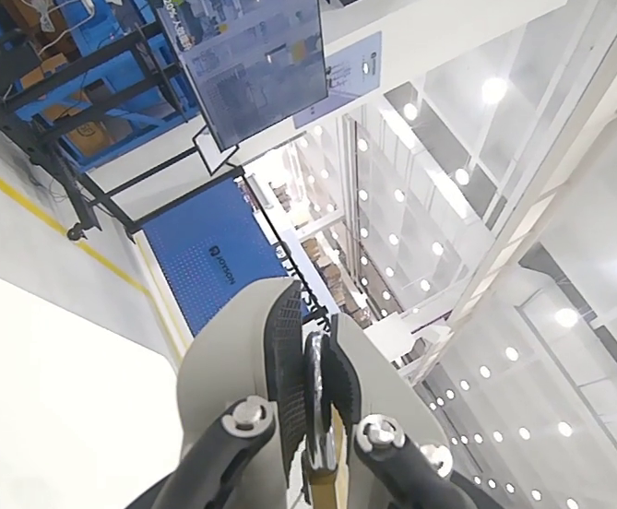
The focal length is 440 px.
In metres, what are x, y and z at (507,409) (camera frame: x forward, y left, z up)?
(9.015, -4.341, -3.335)

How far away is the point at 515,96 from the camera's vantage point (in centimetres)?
737.7

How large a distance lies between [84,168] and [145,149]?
431mm

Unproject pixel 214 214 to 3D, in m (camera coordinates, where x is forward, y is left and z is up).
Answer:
(3.828, 0.787, 0.329)

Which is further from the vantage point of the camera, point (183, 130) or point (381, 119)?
point (381, 119)

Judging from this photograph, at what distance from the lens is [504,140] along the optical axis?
7790 mm

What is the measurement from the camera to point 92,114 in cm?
255.9

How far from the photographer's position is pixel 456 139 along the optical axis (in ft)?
28.308

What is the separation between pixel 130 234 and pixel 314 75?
1.996 meters

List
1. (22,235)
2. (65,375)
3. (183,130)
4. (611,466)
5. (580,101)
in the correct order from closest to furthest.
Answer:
(65,375) → (22,235) → (183,130) → (580,101) → (611,466)

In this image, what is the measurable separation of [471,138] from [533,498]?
7.561 meters

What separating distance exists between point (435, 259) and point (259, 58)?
725.2 cm

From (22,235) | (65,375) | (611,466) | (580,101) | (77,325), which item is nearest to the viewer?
(65,375)

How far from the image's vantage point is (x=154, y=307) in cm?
339.0

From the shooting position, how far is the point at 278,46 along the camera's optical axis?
2556 millimetres

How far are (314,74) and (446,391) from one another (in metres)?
8.738

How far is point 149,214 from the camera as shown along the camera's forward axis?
12.633 feet

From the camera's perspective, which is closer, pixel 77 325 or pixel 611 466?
pixel 77 325

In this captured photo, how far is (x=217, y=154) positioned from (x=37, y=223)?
4.299 feet

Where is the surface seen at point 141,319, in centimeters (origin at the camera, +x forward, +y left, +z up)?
(294.6, 111.7, -43.2)

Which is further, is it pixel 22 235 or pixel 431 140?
pixel 431 140

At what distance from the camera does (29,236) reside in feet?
6.939

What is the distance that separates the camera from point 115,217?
3585mm
